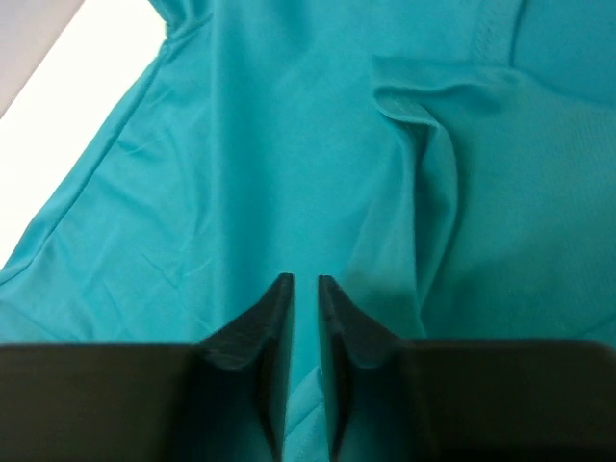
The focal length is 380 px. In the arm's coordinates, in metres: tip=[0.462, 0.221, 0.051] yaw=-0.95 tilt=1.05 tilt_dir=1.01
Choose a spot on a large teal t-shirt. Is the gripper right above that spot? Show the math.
Large teal t-shirt: pixel (416, 149)
Where the gripper would land: (343, 273)
Offset right in the picture ~ 0.038 m
Offset up in the picture ~ 0.051 m
Picture right, in the arm's axes = (cos(yaw), sin(yaw)) = (cos(-0.95), sin(-0.95)) = (0.582, -0.813)
Picture up, in the arm's axes = (-sin(yaw), cos(yaw)) = (0.813, 0.582)
Move = offset right * picture right + offset up * picture up = 0.038 * (0.582, -0.813) + 0.051 * (0.813, 0.582) = (0.064, -0.001) m
Target = tip + move = (0.462, 0.221) + (0.064, -0.001) = (0.526, 0.220) m
Length of the move = sqrt(0.064**2 + (-0.001)**2) = 0.064 m
Lined up (within 0.02 m)? 0.064 >= 0.02, so no
